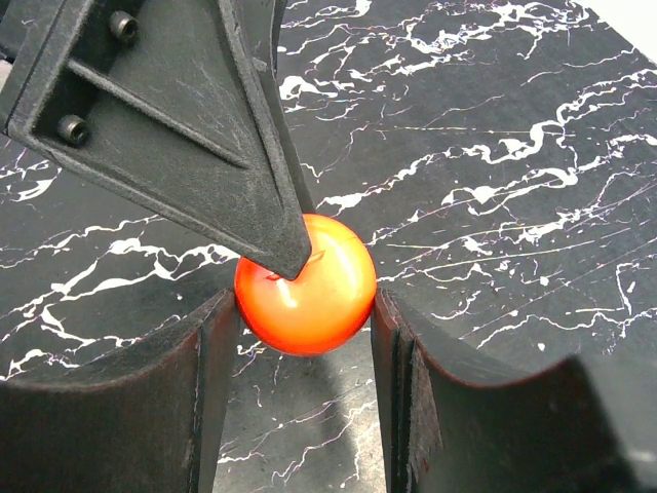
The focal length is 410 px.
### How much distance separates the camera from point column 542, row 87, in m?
~0.37 m

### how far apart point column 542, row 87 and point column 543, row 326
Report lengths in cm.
~23 cm

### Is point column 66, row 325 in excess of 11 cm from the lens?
yes

